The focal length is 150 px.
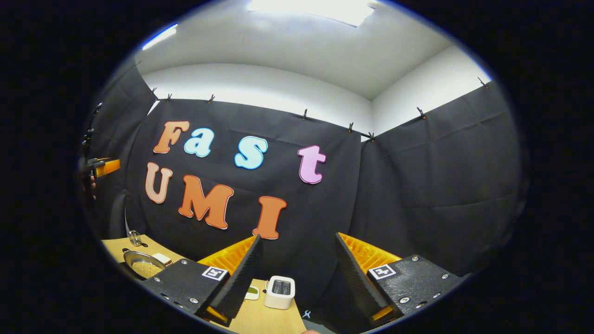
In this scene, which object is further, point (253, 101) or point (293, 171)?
point (253, 101)

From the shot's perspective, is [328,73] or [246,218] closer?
[246,218]

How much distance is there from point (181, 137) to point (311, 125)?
768mm

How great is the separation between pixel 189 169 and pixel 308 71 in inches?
68.55

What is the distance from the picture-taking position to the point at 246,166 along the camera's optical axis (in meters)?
0.719

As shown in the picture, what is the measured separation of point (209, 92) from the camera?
114.2 cm

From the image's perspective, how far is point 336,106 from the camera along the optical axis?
1.440 m

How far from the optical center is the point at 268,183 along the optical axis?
2.388 feet

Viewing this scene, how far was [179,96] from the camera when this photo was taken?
1058mm

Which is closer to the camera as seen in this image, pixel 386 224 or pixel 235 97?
pixel 386 224

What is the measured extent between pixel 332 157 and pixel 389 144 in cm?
37.2

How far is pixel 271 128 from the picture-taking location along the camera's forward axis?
30.19 inches

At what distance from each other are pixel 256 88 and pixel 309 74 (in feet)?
2.355

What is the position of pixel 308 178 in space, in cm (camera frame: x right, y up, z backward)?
(7.4, 1.8, -74.7)

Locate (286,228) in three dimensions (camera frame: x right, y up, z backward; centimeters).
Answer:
(-3.6, -25.9, -71.5)

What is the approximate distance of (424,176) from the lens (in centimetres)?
49.6

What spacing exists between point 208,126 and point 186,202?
48.9 centimetres

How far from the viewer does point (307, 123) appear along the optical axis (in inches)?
31.64

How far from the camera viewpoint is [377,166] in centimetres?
77.9

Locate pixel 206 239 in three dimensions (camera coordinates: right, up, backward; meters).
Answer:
(-0.462, -0.345, -0.654)

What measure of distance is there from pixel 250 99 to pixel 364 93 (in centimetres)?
145.1
